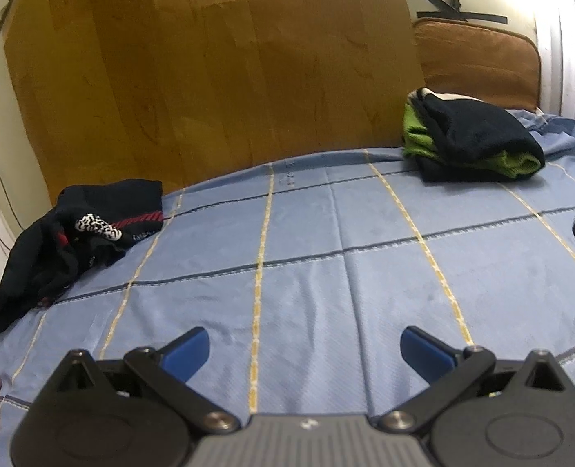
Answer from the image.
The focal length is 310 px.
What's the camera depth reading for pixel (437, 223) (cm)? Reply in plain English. Estimated at 27.6 cm.
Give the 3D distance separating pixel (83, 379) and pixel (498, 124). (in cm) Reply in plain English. My estimate is 46.3 cm.
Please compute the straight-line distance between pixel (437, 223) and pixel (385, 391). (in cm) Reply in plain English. Around 18.4 cm, point to point.
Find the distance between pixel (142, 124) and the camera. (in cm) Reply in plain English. Close to 46.0 cm.
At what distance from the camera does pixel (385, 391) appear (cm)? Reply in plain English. Its depth is about 15.5 cm.
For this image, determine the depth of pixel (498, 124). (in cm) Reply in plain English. I'd say 31.6 cm.
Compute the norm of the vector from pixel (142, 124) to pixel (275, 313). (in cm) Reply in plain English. About 41.8 cm.
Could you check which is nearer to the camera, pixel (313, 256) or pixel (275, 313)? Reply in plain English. Pixel (275, 313), it seems.
